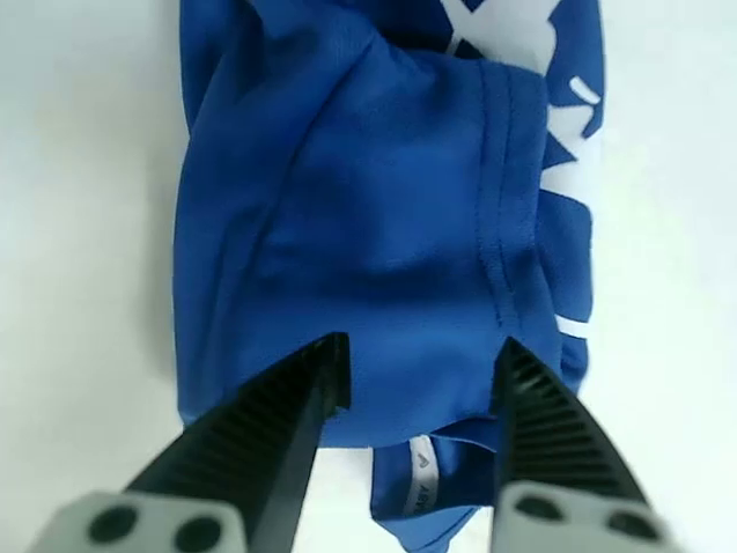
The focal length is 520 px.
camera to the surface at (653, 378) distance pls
0.224 m.
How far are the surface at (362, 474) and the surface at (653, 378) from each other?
0.132 m.
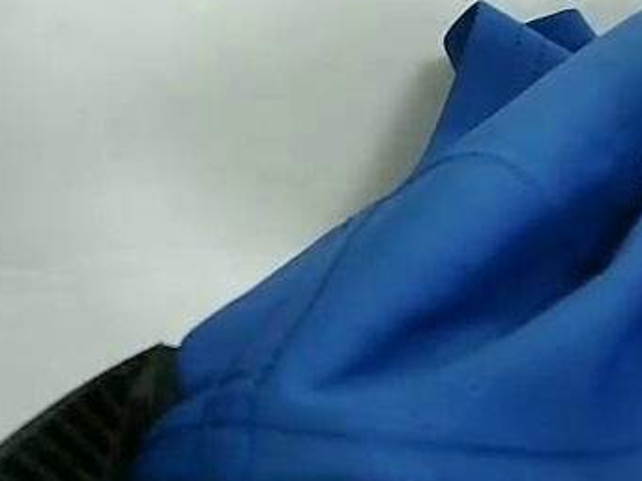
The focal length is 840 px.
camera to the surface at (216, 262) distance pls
0.282 m.
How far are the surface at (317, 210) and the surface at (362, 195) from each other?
0.015 m.
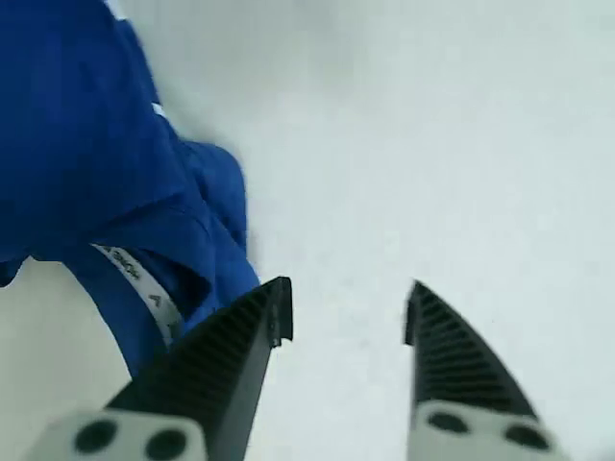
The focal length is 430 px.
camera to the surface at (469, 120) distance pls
0.195 m.
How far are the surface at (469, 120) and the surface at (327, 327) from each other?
0.121 m.
